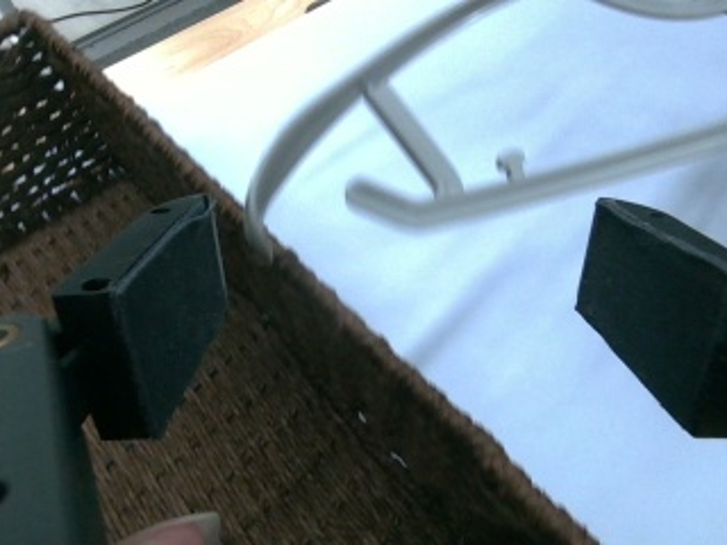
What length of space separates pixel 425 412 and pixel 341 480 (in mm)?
115

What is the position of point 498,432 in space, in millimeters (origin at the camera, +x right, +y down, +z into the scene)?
(74, 87, 266)

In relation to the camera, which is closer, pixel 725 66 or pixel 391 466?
pixel 391 466

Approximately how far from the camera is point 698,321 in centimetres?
7.6

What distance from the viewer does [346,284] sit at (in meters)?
0.32

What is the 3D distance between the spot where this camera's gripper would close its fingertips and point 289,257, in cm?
9.0

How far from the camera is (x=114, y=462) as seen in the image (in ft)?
0.85

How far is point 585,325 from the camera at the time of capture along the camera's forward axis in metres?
0.30

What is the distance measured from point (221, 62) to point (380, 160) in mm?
191

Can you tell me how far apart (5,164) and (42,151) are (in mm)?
22

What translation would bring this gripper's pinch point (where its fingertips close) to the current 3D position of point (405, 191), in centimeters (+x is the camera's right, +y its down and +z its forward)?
(2.4, -5.5, 25.5)

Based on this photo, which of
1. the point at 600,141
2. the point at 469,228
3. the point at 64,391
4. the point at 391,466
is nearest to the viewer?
the point at 64,391

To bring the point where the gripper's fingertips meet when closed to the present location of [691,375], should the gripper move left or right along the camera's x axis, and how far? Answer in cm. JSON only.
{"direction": "right", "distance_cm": 4.6}

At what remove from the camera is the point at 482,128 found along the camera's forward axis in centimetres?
40.1

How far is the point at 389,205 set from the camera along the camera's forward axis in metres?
0.35

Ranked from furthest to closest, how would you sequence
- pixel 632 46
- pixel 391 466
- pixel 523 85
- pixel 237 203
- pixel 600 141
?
pixel 632 46 → pixel 523 85 → pixel 600 141 → pixel 391 466 → pixel 237 203

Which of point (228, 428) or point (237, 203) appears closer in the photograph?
point (237, 203)

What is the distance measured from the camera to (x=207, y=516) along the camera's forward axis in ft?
0.78

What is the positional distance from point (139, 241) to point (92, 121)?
0.31 metres

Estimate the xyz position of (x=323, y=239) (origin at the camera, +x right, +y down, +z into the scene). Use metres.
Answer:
(-0.027, -0.023, 0.341)

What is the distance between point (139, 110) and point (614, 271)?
0.740ft

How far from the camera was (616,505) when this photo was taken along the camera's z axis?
245 mm

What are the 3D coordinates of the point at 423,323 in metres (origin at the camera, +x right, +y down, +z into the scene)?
(0.037, 0.032, 0.304)

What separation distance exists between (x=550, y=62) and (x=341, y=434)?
0.39m

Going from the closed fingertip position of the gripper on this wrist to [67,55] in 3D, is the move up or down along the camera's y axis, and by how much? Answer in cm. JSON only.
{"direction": "up", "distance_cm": 11.2}

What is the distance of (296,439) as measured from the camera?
26.5 cm

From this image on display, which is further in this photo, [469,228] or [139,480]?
[469,228]
